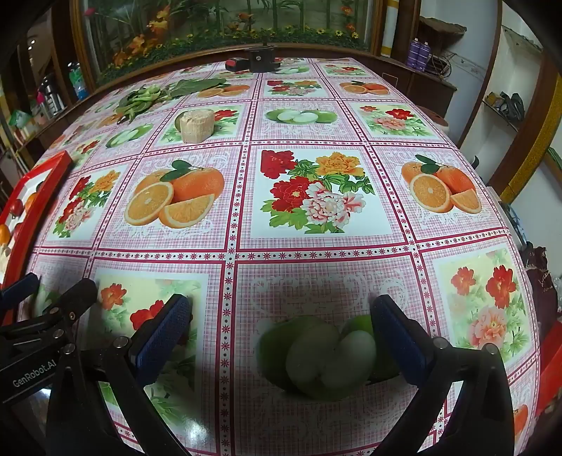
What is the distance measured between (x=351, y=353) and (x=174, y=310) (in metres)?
0.09

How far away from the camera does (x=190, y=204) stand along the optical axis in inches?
6.00

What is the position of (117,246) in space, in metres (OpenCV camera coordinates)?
(-0.123, 0.009, 0.131)

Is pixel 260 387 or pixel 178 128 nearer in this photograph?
pixel 260 387

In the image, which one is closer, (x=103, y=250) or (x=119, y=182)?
(x=103, y=250)

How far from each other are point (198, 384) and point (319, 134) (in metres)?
0.23

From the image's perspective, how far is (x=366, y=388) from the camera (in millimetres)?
83

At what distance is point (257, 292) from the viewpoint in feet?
0.38

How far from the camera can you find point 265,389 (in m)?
0.09

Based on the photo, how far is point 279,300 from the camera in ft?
0.37

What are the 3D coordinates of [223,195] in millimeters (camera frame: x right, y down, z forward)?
(-42, -29, 157)

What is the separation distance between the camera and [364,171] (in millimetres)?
171

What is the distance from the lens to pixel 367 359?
0.299ft

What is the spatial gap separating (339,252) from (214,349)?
92 millimetres

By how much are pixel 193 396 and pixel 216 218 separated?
114 millimetres

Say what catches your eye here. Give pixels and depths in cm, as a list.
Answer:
- green fruit (177, 121): 20.2 cm

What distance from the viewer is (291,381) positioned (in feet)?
0.29

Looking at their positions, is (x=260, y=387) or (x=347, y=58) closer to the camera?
(x=260, y=387)
